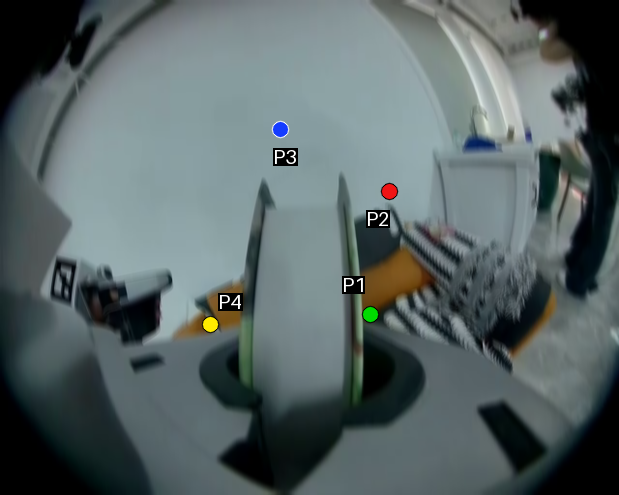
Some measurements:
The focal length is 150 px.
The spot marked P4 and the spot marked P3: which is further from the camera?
the spot marked P4
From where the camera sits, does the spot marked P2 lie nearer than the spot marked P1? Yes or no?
no
